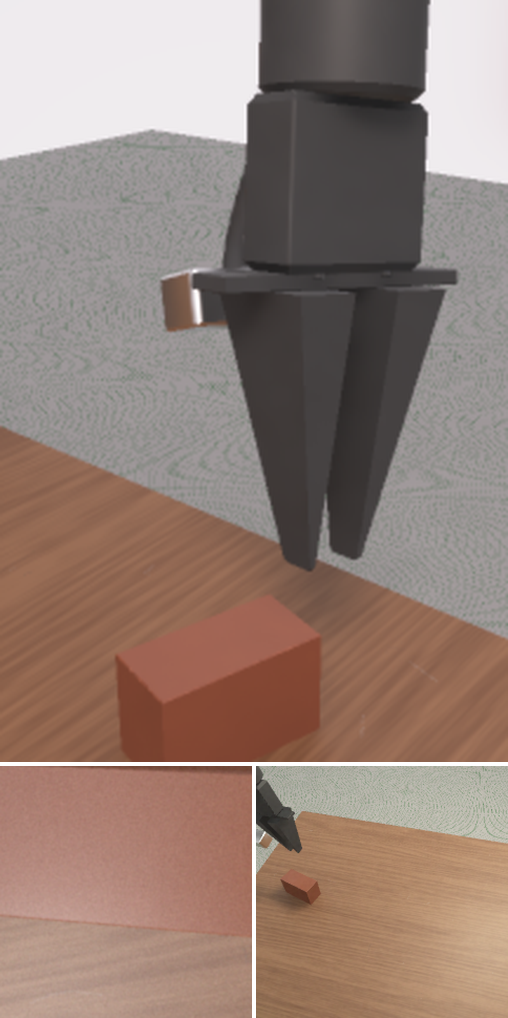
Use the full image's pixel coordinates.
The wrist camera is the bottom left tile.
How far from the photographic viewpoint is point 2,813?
0.138 meters

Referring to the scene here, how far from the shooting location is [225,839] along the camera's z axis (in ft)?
0.412

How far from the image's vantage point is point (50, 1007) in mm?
212

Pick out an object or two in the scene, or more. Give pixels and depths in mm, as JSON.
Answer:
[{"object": "block", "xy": [140, 840], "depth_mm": 131}]

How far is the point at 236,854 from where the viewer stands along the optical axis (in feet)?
0.412
